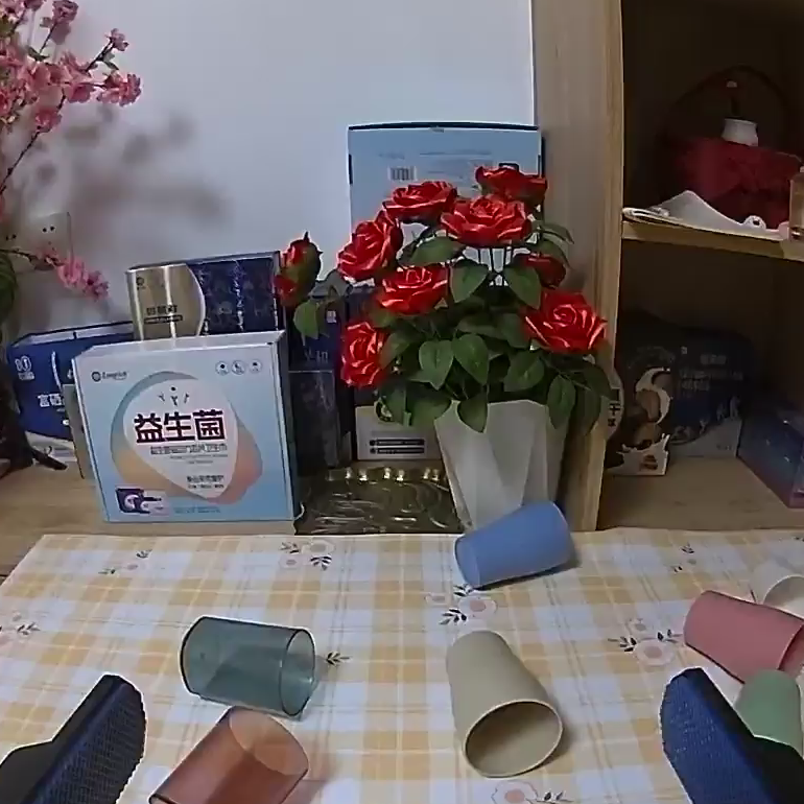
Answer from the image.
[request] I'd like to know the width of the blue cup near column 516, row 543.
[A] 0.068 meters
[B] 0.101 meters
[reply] A
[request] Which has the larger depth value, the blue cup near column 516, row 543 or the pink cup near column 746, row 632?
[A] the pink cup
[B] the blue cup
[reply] B
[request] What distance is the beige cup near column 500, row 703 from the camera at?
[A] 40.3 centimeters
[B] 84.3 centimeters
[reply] A
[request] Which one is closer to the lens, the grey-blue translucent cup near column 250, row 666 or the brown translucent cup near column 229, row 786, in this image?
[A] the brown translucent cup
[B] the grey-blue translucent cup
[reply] A
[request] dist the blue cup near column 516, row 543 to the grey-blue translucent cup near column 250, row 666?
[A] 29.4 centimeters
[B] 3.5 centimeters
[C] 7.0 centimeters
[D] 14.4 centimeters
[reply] A
